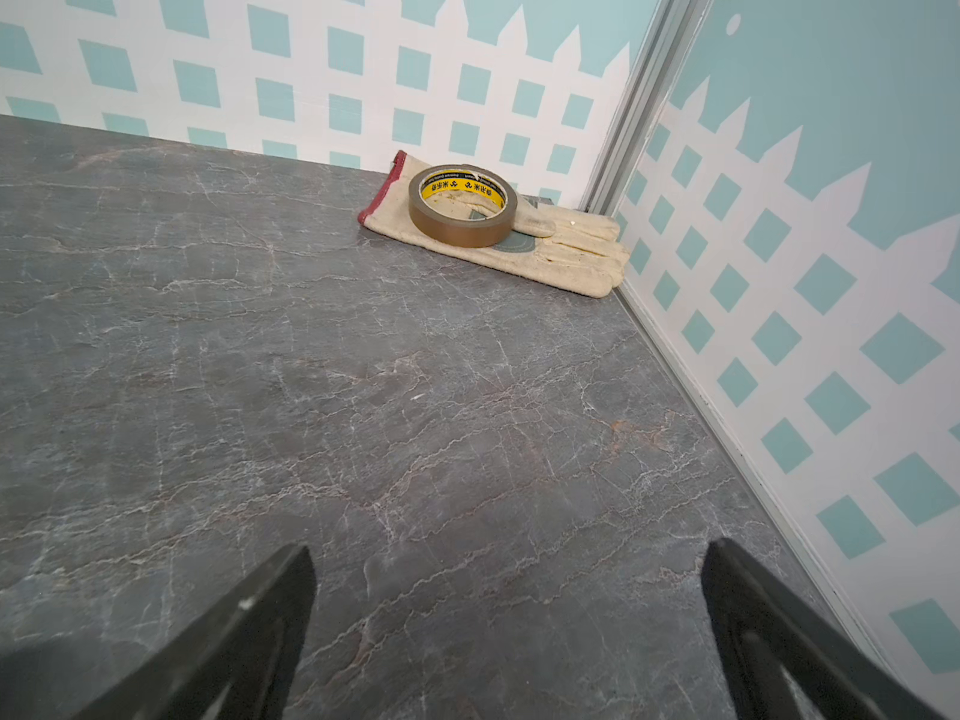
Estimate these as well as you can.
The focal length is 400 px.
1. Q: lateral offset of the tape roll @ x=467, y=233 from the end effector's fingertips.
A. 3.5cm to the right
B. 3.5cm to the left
B
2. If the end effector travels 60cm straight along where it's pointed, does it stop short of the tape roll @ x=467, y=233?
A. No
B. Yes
A
